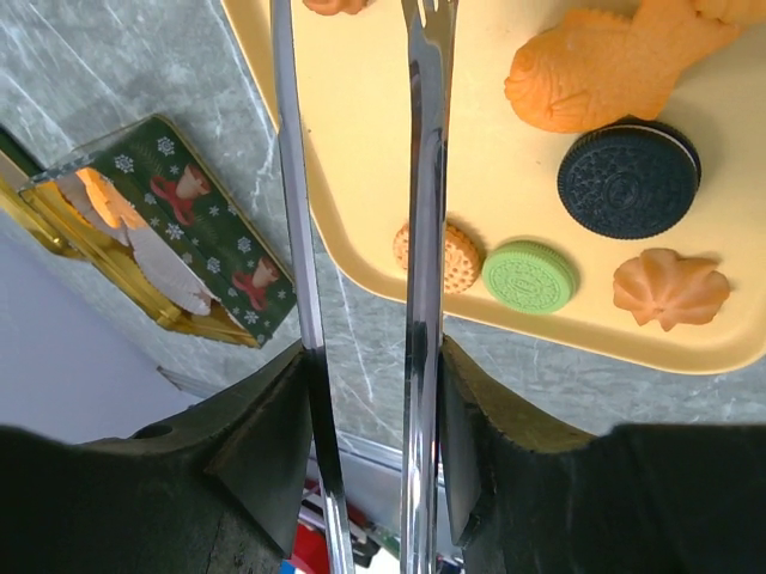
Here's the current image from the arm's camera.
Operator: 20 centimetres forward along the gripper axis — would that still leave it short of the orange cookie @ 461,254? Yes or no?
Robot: No
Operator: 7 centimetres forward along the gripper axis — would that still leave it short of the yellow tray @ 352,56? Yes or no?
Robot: Yes
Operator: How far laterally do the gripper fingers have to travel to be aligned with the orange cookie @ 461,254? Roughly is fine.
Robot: 4 centimetres right
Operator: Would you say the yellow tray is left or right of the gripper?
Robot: Left
